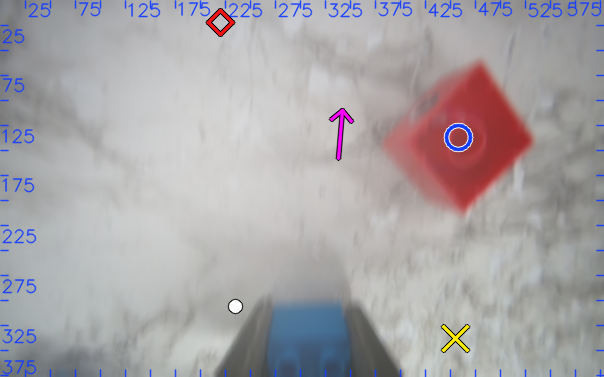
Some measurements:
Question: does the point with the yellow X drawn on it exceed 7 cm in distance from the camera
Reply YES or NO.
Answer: YES.

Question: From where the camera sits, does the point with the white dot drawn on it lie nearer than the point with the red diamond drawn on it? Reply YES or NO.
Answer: NO.

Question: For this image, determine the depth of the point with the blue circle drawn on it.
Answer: Approximately 7.3 cm.

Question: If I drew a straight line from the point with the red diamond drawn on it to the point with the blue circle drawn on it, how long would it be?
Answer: Approximately 9.3 cm.

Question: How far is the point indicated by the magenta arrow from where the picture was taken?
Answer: Approximately 8.5 cm.

